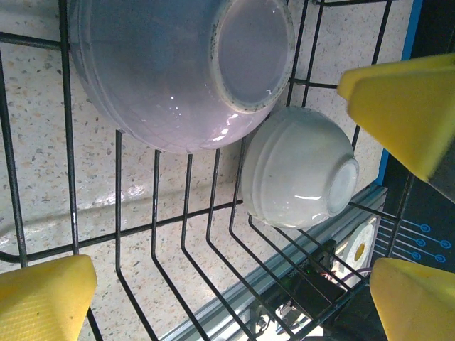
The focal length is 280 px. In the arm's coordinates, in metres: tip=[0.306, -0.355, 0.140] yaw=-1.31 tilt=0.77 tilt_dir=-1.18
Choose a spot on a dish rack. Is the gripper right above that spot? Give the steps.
Dish rack: at (23, 40)
Spot straight below the gripper: (98, 170)
Gap right in the picture ≈ -0.025 m
Gap up in the picture ≈ 0.075 m
Picture right, in the arm's axes = (cos(yaw), sin(yaw)) = (cos(-1.31), sin(-1.31)) = (0.258, -0.966)
Picture up, in the arm's axes = (-sin(yaw), cos(yaw)) = (0.966, 0.258)
Move = gap right × picture right + gap up × picture up = -0.025 × (0.258, -0.966) + 0.075 × (0.966, 0.258) = (0.066, 0.043) m
New position = tip + move = (0.306, -0.355) + (0.066, 0.043) = (0.372, -0.312) m
Distance to move = √(0.066² + 0.043²) = 0.079 m
Lined up (within 0.02 m)? 0.079 ≥ 0.02, so no
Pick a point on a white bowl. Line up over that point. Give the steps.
White bowl: at (301, 170)
Spot straight below the gripper: (98, 170)
Gap right in the picture ≈ 0.127 m
Gap up in the picture ≈ -0.014 m
Picture right, in the arm's axes = (cos(yaw), sin(yaw)) = (cos(-1.31), sin(-1.31)) = (0.258, -0.966)
Picture up, in the arm's axes = (-sin(yaw), cos(yaw)) = (0.966, 0.258)
Move = gap right × picture right + gap up × picture up = 0.127 × (0.258, -0.966) + (-0.014) × (0.966, 0.258) = (0.019, -0.126) m
New position = tip + move = (0.306, -0.355) + (0.019, -0.126) = (0.325, -0.481) m
Distance to move = √(0.019² + (-0.126)²) = 0.127 m
Already lined up (within 0.02 m)? 0.127 ≥ 0.02, so no
